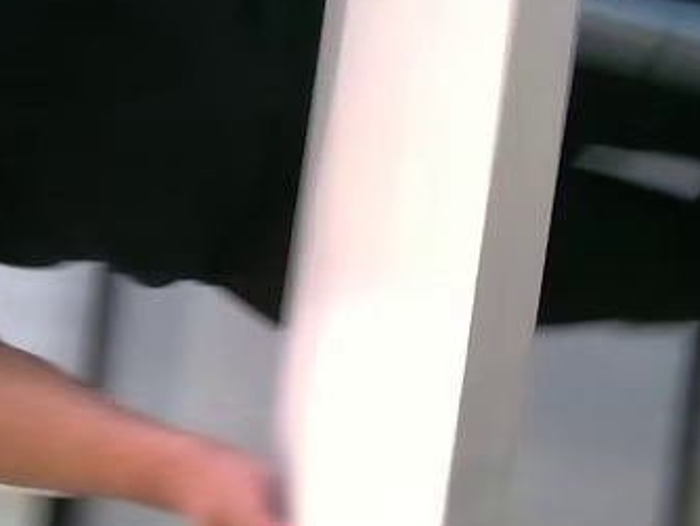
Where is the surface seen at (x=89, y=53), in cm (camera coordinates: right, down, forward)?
(-16.6, -13.2, 54.7)

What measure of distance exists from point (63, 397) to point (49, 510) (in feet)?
2.419

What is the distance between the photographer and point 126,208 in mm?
616

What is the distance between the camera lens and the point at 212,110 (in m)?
0.596

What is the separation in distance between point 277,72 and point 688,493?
1.118 m

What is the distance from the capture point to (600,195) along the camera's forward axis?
2.319 feet

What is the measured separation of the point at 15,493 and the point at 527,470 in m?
0.788

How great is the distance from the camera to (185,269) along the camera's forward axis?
27.19 inches

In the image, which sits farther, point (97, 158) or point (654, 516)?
point (654, 516)

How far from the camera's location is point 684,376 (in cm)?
138.9

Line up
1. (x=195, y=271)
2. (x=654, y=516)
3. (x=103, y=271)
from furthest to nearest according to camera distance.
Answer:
(x=654, y=516) → (x=103, y=271) → (x=195, y=271)

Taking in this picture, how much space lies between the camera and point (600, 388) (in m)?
1.354

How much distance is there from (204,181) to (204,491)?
0.833ft

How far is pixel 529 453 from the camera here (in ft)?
4.329

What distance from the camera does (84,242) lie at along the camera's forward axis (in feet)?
2.091

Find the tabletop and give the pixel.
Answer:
(426, 271)

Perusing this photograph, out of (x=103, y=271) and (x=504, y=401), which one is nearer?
(x=504, y=401)

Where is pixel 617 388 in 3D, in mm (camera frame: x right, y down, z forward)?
(451, 212, 1360)
